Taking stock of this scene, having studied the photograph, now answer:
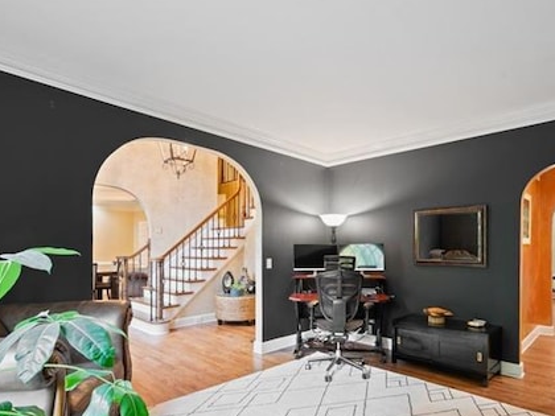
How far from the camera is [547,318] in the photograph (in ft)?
17.2

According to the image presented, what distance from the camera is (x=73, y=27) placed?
8.50ft

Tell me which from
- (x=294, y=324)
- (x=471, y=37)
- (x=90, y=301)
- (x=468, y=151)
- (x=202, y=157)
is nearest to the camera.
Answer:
(x=471, y=37)

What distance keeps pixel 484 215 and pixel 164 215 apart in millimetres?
5519

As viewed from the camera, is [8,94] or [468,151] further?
[468,151]

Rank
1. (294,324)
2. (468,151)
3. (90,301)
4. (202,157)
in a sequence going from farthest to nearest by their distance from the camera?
(202,157) > (294,324) > (468,151) > (90,301)

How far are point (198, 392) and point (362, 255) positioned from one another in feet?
8.58

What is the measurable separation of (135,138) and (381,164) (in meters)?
2.96

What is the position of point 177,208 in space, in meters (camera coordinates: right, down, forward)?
(-1.91, 0.02, 7.53)

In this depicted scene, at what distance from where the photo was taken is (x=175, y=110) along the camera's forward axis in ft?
12.6

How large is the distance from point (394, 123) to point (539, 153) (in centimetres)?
145

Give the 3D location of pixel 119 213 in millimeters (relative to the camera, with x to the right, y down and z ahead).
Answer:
(-4751, 194, 11897)

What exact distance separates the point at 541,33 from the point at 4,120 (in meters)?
3.76

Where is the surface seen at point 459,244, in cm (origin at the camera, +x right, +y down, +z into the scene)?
(203, 42, 410)

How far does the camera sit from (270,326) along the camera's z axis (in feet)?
15.2

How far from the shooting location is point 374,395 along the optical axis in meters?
3.15

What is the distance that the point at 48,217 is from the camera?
309 centimetres

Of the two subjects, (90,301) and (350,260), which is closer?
(90,301)

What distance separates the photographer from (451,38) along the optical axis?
2532mm

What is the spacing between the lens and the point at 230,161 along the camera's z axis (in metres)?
4.48

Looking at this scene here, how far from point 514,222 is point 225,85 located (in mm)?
3103

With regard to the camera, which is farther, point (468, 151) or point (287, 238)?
point (287, 238)

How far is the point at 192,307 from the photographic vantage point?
634 cm
